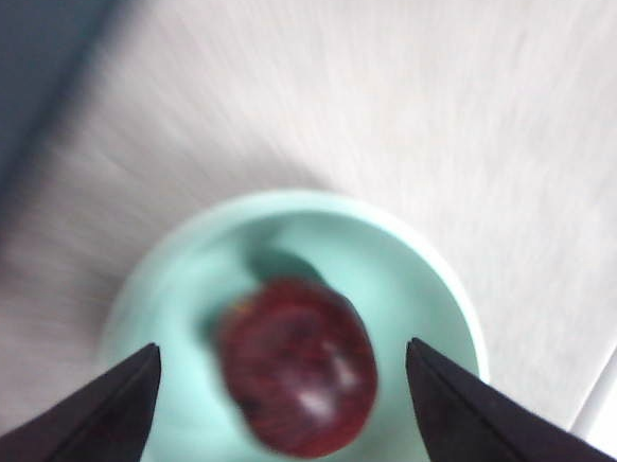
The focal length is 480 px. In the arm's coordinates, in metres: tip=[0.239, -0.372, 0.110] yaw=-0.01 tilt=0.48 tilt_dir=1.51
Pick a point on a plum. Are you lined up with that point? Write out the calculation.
Plum: pixel (298, 367)
Spot straight below the gripper: (287, 344)
Error right in the picture ~ 0.003 m
Error up in the picture ~ -0.007 m
Picture right, in the arm's axes = (cos(yaw), sin(yaw)) = (cos(-0.01), sin(-0.01)) = (1.000, -0.010)
Picture up, in the arm's axes = (-sin(yaw), cos(yaw)) = (0.010, 1.000)
Move = error right * picture right + error up * picture up = 0.003 * (1.000, -0.010) + (-0.007) * (0.010, 1.000) = (0.003, -0.007) m
New position = tip + move = (0.239, -0.372) + (0.003, -0.007) = (0.242, -0.379) m
Distance to move = sqrt(0.003**2 + (-0.007)**2) = 0.008 m
Lined up (within 0.02 m)? 0.008 < 0.02, so yes
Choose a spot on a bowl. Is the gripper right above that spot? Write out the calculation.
Bowl: pixel (421, 271)
Spot straight below the gripper: (287, 344)
Error right in the picture ~ 0.045 m
Error up in the picture ~ 0.022 m
Picture right, in the arm's axes = (cos(yaw), sin(yaw)) = (cos(-0.01), sin(-0.01)) = (1.000, -0.010)
Picture up, in the arm's axes = (-sin(yaw), cos(yaw)) = (0.010, 1.000)
Move = error right * picture right + error up * picture up = 0.045 * (1.000, -0.010) + 0.022 * (0.010, 1.000) = (0.045, 0.022) m
New position = tip + move = (0.239, -0.372) + (0.045, 0.022) = (0.284, -0.350) m
Distance to move = sqrt(0.045**2 + 0.022**2) = 0.050 m
Lined up (within 0.02 m)? 0.050 >= 0.02, so no
